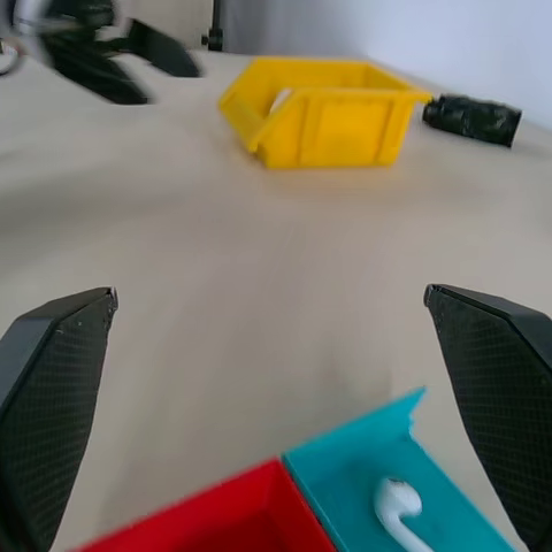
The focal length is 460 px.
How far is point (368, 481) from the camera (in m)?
0.185
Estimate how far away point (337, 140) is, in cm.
43.5
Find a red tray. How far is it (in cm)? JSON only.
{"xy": [255, 512], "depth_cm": 16.6}
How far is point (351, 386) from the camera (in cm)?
22.9
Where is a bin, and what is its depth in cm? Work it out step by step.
Position in the image: (363, 132)
Edge pixels: (222, 113), (412, 113)
Size in pixels = 412 - 222 = 190 px
Physical size: about 18.9 cm
Depth = focal length * physical size / size in pixels = 460 * 18.9 / 190 = 45.8 cm
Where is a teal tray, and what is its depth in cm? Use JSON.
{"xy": [340, 468], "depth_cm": 18.8}
